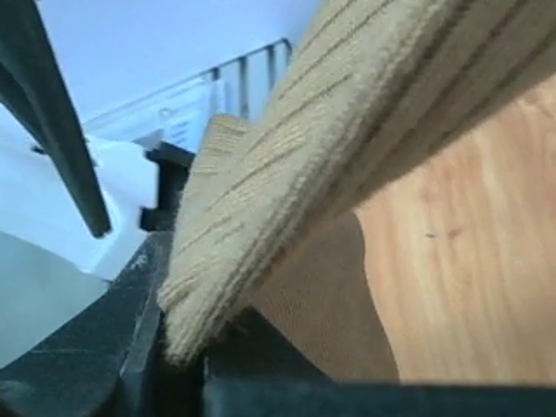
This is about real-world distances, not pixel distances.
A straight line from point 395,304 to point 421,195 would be 8.5 cm long.
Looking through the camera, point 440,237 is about 49.9 cm away.
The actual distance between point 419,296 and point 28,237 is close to 24.2 cm.
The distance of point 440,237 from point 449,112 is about 42.9 cm.
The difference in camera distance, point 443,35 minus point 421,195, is -45.2 cm.
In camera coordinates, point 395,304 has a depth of 48.3 cm.
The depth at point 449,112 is 8.0 cm.
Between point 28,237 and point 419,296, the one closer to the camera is point 28,237.
